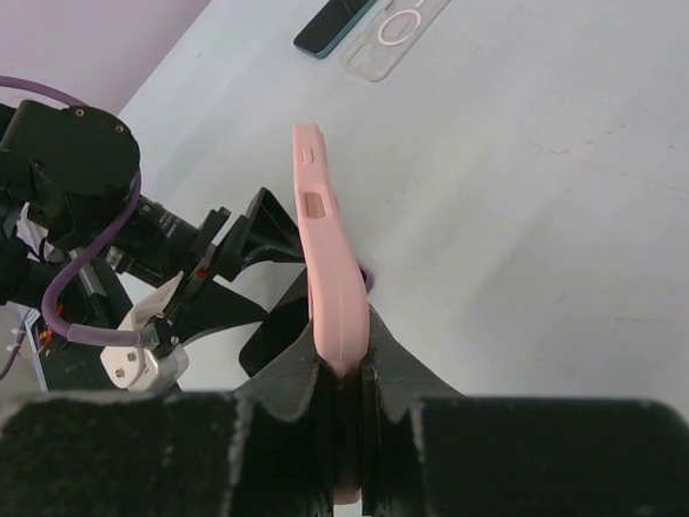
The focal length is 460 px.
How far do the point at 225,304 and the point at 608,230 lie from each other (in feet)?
1.060

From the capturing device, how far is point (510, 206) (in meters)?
0.377

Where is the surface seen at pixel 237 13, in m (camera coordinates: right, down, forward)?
(-0.179, -0.409, 0.767)

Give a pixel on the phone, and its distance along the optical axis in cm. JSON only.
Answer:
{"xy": [344, 13], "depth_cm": 59.7}

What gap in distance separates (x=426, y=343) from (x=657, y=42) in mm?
310

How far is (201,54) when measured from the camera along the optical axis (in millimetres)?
771

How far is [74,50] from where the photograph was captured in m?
0.796

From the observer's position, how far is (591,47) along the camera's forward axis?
39.9 centimetres

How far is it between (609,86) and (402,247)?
218mm

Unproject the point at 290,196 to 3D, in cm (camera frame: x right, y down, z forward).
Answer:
(-6.0, -7.0, 51.6)

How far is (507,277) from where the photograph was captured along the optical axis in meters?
0.354

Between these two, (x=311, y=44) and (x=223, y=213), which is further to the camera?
(x=311, y=44)

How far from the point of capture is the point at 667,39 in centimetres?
36.6

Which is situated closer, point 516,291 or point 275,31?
point 516,291

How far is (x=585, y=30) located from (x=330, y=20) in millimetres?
326

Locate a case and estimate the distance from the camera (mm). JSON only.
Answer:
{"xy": [324, 245], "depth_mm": 117}

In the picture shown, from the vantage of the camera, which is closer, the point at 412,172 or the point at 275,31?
the point at 412,172

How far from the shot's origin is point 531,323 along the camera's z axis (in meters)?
0.331

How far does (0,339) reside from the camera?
0.719 metres
